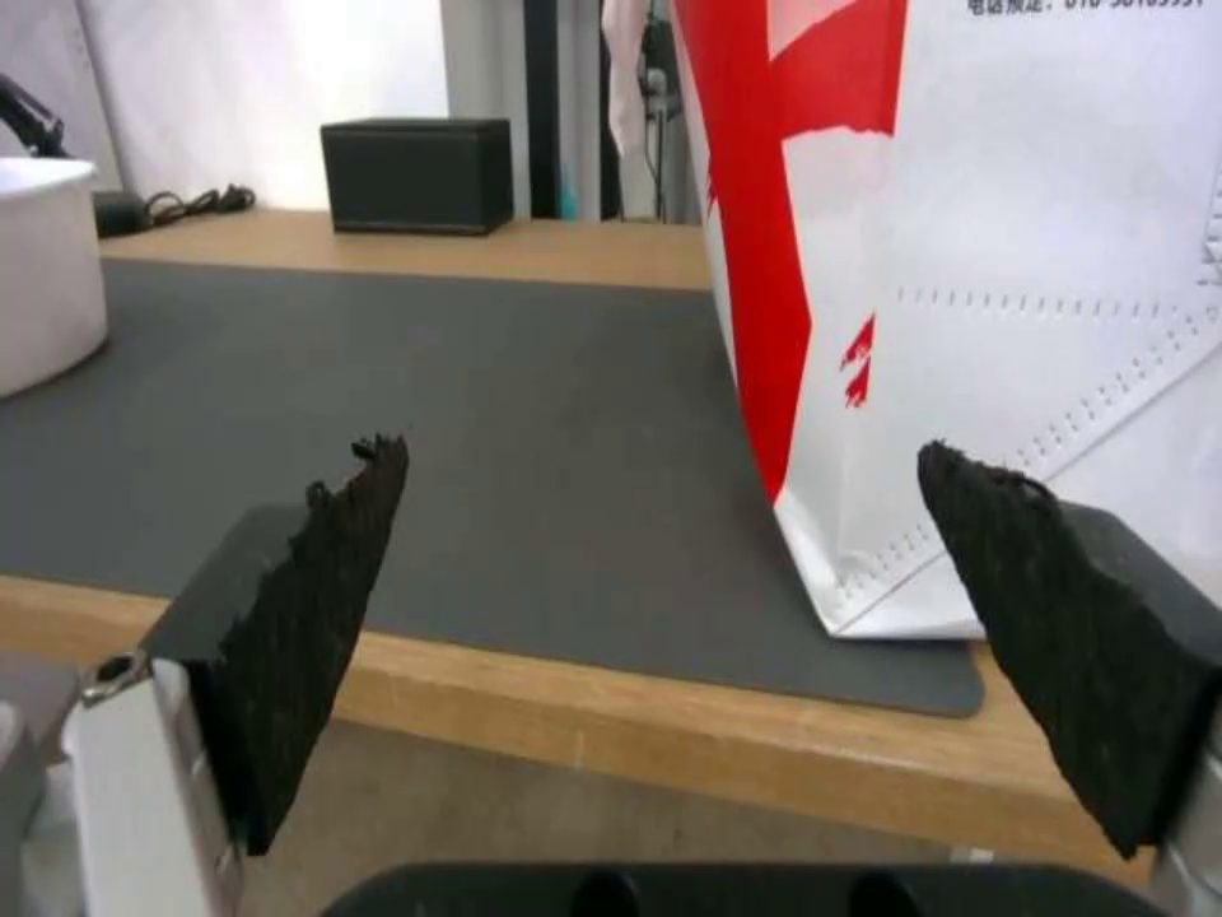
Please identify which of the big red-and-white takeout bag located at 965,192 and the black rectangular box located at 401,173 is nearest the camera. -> The big red-and-white takeout bag sits closer.
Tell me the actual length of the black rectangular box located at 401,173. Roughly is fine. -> It comes to about 22 cm.
